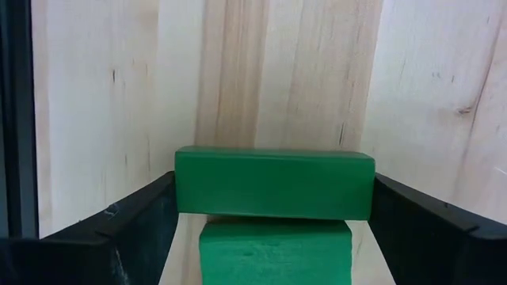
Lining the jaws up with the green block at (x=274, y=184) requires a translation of 0.3 centimetres to the left and 1.4 centimetres up.
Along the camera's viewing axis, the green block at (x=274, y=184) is 8.2 centimetres out.
